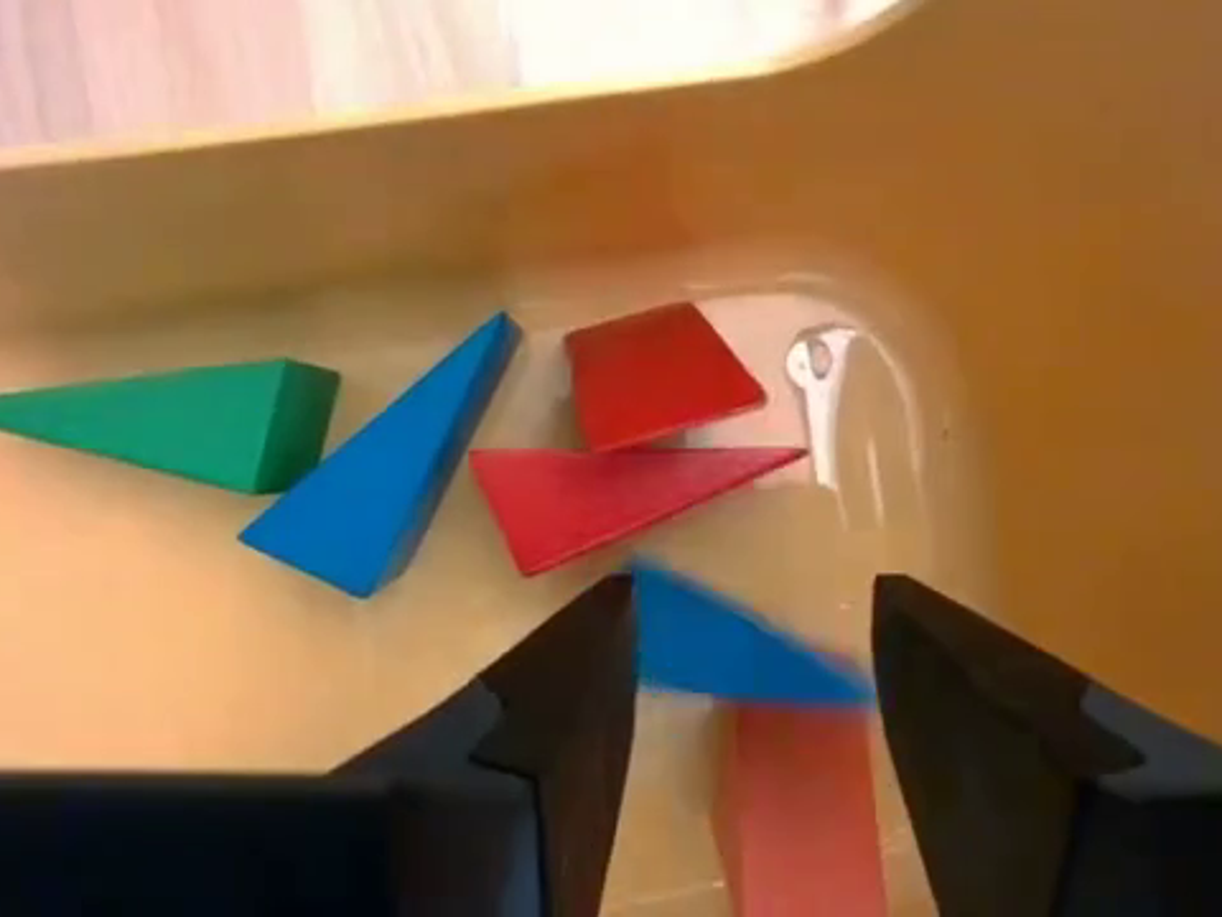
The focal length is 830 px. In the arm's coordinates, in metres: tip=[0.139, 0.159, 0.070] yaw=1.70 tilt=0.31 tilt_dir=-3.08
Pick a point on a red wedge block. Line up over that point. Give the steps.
Red wedge block: at (619, 490)
Where the gripper would land: (718, 528)
Gap right in the picture ≈ -0.021 m
Gap up in the picture ≈ 0.012 m
Picture right, in the arm's axes = (cos(yaw), sin(yaw)) = (cos(1.70), sin(1.70)) = (-0.129, 0.992)
Picture up, in the arm's axes = (-sin(yaw), cos(yaw)) = (-0.992, -0.129)
Move = gap right * picture right + gap up * picture up = -0.021 * (-0.129, 0.992) + 0.012 * (-0.992, -0.129) = (-0.009, -0.022) m
New position = tip + move = (0.139, 0.159) + (-0.009, -0.022) = (0.130, 0.137) m
Distance to move = sqrt((-0.009)^2 + (-0.022)^2) = 0.024 m
Lined up to begin with (within 0.02 m)? 0.024 >= 0.02, so no
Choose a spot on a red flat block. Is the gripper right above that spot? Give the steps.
Red flat block: at (800, 790)
Where the gripper would land: (718, 528)
Gap right in the picture ≈ 0.013 m
Gap up in the picture ≈ -0.046 m
Picture right, in the arm's axes = (cos(yaw), sin(yaw)) = (cos(1.70), sin(1.70)) = (-0.129, 0.992)
Picture up, in the arm's axes = (-sin(yaw), cos(yaw)) = (-0.992, -0.129)
Move = gap right * picture right + gap up * picture up = 0.013 * (-0.129, 0.992) + (-0.046) * (-0.992, -0.129) = (0.044, 0.019) m
New position = tip + move = (0.139, 0.159) + (0.044, 0.019) = (0.183, 0.178) m
Distance to move = sqrt(0.044^2 + 0.019^2) = 0.048 m
Lined up (within 0.02 m)? 0.048 >= 0.02, so no
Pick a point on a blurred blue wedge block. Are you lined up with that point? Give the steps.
Blurred blue wedge block: at (734, 648)
Where the gripper would land: (718, 528)
Gap right in the picture ≈ 0.001 m
Gap up in the picture ≈ -0.019 m
Picture right, in the arm's axes = (cos(yaw), sin(yaw)) = (cos(1.70), sin(1.70)) = (-0.129, 0.992)
Picture up, in the arm's axes = (-sin(yaw), cos(yaw)) = (-0.992, -0.129)
Move = gap right * picture right + gap up * picture up = 0.001 * (-0.129, 0.992) + (-0.019) * (-0.992, -0.129) = (0.019, 0.003) m
New position = tip + move = (0.139, 0.159) + (0.019, 0.003) = (0.158, 0.162) m
Distance to move = sqrt(0.019^2 + 0.003^2) = 0.019 m
Lined up (within 0.02 m)? 0.019 < 0.02, so yes
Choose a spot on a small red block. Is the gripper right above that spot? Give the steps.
Small red block: at (660, 370)
Where the gripper would land: (718, 528)
Gap right in the picture ≈ -0.014 m
Gap up in the picture ≈ 0.033 m
Picture right, in the arm's axes = (cos(yaw), sin(yaw)) = (cos(1.70), sin(1.70)) = (-0.129, 0.992)
Picture up, in the arm's axes = (-sin(yaw), cos(yaw)) = (-0.992, -0.129)
Move = gap right * picture right + gap up * picture up = -0.014 * (-0.129, 0.992) + 0.033 * (-0.992, -0.129) = (-0.031, -0.018) m
New position = tip + move = (0.139, 0.159) + (-0.031, -0.018) = (0.108, 0.141) m
Distance to move = sqrt((-0.031)^2 + (-0.018)^2) = 0.036 m
Lined up (within 0.02 m)? 0.036 >= 0.02, so no
